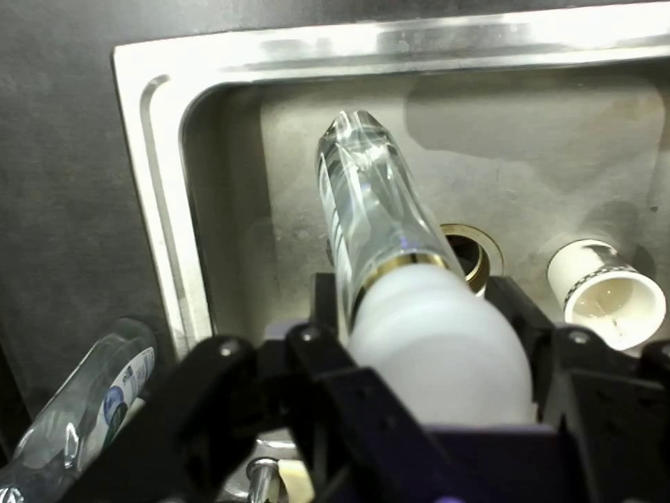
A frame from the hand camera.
What's the depth of the point at <495, 243> in this frame? 55.6 centimetres
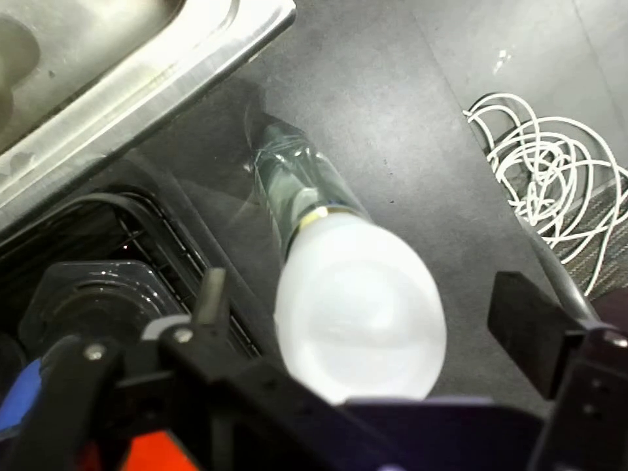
What's the depth of the point at <485, 146> in this frame? 131.2 centimetres
